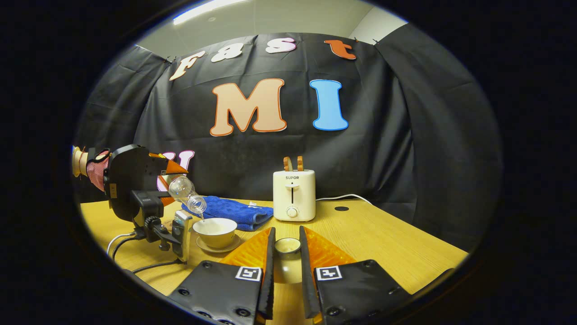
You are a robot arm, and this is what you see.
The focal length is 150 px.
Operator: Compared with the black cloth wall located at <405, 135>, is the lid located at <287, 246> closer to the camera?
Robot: Yes.
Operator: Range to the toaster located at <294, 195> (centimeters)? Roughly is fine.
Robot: Around 41 centimeters.
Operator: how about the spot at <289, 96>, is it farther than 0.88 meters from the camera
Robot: No.
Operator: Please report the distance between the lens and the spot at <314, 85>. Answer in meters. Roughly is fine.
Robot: Around 0.64 meters.
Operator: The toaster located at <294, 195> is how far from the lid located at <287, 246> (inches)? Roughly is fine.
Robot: Around 12 inches.
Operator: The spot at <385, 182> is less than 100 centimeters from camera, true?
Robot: Yes.
